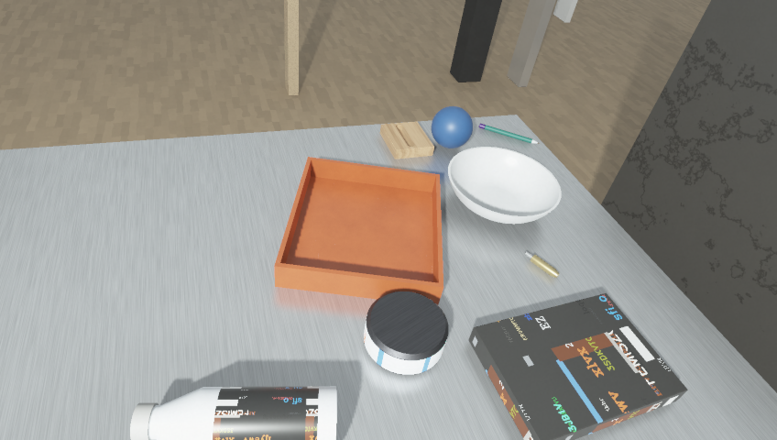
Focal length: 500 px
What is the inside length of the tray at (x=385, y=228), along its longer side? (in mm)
196
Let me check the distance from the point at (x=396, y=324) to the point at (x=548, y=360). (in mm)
158
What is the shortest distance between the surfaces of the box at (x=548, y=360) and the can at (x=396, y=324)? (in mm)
29
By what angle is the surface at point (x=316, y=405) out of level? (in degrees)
2
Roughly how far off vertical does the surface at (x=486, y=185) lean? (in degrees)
86
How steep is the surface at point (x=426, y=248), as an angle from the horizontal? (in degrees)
0
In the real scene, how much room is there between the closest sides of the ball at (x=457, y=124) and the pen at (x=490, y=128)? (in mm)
59
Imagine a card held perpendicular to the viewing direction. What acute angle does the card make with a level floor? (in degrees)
48
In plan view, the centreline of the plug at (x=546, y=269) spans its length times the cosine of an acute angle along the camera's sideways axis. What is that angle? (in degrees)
47
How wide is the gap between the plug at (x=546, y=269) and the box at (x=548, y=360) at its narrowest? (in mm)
49
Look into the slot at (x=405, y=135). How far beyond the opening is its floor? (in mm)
9
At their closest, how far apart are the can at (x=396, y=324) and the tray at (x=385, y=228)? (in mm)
9
